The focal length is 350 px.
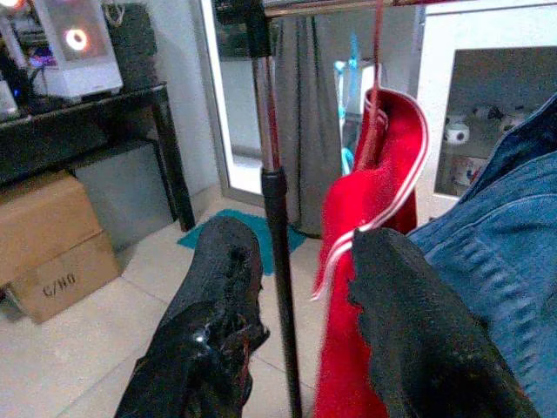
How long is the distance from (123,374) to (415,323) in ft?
3.529

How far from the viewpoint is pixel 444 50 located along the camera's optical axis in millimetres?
656

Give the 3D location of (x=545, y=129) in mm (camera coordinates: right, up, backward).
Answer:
(202, 59, -265)

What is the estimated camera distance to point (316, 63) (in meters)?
1.028

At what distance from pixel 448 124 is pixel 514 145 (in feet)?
1.806

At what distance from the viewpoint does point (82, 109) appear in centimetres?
108.6

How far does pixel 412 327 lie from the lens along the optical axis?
65mm

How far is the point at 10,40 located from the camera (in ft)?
3.387

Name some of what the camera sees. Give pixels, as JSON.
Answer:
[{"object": "red shirt", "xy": [365, 219]}]

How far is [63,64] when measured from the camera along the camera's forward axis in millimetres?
1026

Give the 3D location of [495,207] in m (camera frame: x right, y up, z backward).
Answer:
(0.106, -0.001, -0.170)

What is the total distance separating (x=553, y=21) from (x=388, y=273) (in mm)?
699

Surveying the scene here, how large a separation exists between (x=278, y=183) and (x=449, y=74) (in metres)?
0.479

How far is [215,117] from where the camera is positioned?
1.584m

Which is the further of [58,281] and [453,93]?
[58,281]

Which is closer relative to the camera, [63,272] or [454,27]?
[454,27]

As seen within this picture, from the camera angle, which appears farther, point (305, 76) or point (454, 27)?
point (305, 76)

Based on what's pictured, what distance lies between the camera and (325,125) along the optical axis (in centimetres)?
110.0
